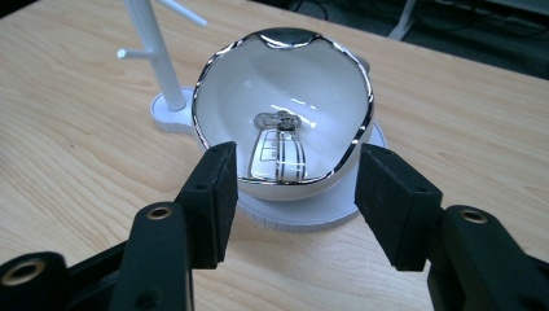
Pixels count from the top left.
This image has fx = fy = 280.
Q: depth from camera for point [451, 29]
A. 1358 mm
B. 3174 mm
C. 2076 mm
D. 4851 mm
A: A. 1358 mm
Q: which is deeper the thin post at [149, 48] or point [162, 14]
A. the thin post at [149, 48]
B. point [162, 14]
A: B. point [162, 14]
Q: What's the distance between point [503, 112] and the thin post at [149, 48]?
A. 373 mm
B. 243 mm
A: A. 373 mm
